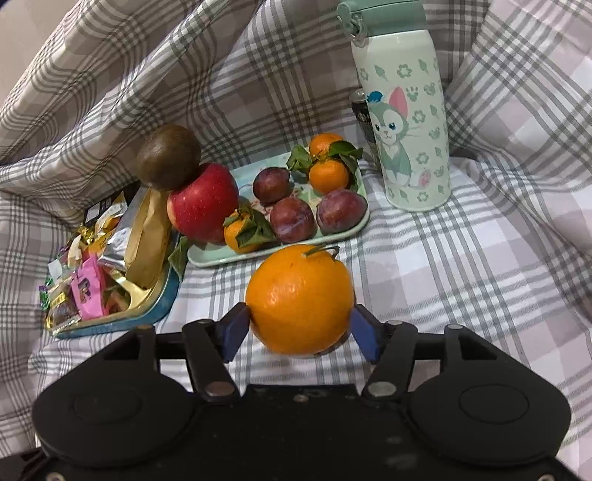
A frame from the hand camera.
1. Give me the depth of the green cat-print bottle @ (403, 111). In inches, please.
approximately 6.8 inches
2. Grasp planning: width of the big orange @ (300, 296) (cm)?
approximately 5.5 centimeters
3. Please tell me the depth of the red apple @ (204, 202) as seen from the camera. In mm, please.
approximately 232 millimeters
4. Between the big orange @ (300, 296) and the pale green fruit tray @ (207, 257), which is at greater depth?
the pale green fruit tray
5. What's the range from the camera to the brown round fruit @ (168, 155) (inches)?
approximately 8.2 inches
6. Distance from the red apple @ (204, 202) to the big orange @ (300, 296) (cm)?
approximately 14.8 centimeters
